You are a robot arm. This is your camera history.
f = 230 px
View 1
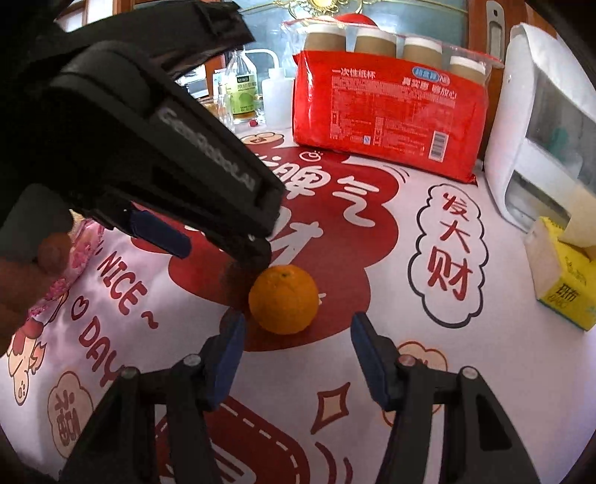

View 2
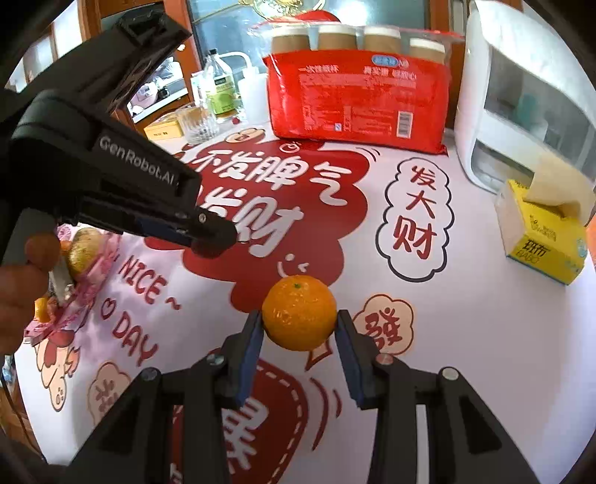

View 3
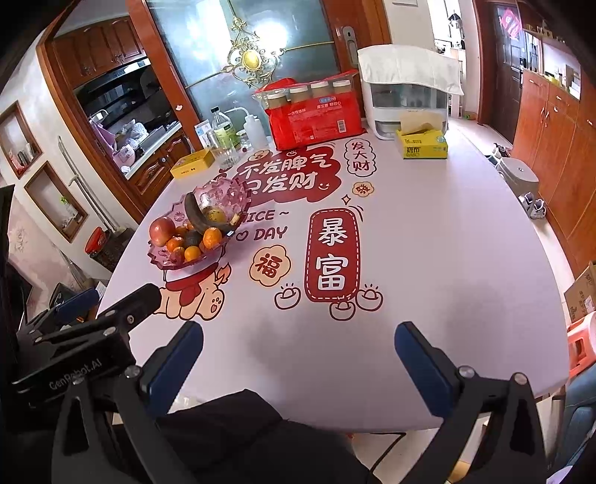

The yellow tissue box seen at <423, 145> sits 47.1cm from the camera.
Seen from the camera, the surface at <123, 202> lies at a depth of 117.3cm.
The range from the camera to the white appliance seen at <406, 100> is 47.9cm.
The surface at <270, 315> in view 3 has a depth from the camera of 35.8cm.
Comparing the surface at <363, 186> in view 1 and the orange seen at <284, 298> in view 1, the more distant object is the surface at <363, 186> in view 1.
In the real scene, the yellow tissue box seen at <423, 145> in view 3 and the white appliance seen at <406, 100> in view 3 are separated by 15.5cm, point to point.
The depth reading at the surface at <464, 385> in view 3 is 5.9cm.
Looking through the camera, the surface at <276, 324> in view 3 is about 34.6cm away.
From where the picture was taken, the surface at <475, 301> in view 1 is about 14.1cm away.
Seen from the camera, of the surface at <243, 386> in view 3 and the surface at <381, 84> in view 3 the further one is the surface at <381, 84> in view 3.
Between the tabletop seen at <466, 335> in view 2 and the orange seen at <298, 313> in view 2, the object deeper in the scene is the tabletop.
